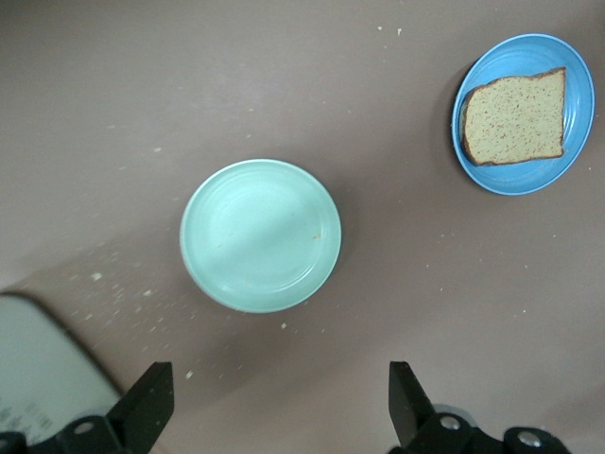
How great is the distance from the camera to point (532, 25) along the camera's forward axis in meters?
0.459

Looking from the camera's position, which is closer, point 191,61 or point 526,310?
point 191,61

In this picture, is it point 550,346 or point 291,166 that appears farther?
point 550,346

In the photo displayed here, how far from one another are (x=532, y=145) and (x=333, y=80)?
27.1cm

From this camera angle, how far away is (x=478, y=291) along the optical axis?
545 mm

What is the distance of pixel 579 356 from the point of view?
60.1cm

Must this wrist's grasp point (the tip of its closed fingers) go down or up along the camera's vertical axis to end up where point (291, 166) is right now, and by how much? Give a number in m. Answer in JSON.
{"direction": "up", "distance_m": 0.138}

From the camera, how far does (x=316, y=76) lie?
17.30 inches

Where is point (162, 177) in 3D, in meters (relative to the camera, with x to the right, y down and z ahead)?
(-0.175, -0.065, 0.445)

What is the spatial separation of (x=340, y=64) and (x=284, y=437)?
53.9 cm

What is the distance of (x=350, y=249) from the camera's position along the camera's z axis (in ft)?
1.642

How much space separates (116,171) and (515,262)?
1.840ft

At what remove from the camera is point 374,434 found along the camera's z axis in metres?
0.585

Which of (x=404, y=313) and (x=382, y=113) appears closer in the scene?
(x=382, y=113)

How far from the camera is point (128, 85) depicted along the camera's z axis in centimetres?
41.5

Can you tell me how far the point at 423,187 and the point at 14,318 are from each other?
0.520m

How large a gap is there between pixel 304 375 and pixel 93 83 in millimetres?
466

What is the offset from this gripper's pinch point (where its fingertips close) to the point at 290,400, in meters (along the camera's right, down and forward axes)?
(-0.012, 0.193, 0.384)

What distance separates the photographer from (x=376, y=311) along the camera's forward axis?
53.0 cm

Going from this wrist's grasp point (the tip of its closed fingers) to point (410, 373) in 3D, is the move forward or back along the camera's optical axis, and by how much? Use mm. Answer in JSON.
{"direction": "back", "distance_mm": 30}

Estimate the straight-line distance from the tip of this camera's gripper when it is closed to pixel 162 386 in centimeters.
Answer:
5.1

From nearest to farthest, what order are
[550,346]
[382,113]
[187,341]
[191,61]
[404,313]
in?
1. [191,61]
2. [382,113]
3. [187,341]
4. [404,313]
5. [550,346]

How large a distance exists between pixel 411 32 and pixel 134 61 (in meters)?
0.327

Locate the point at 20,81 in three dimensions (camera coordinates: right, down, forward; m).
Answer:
(-0.314, -0.164, 0.400)

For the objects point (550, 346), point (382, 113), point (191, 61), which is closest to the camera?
point (191, 61)

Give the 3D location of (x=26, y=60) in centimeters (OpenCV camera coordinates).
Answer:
(-30.3, -18.6, 39.6)

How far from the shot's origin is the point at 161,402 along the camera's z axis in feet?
0.453
